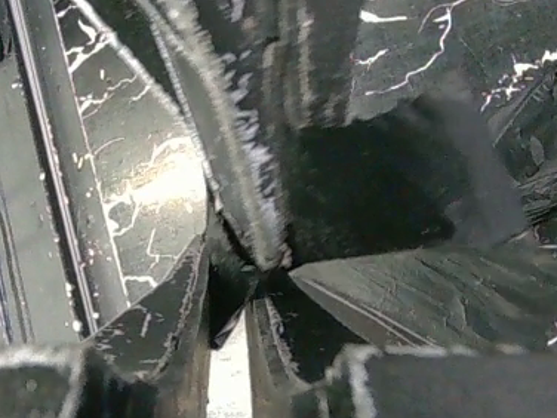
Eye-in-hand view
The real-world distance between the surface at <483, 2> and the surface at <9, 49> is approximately 13.7 inches.
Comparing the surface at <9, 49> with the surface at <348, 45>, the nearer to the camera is the surface at <348, 45>.
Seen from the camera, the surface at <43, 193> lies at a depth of 16.6 inches.
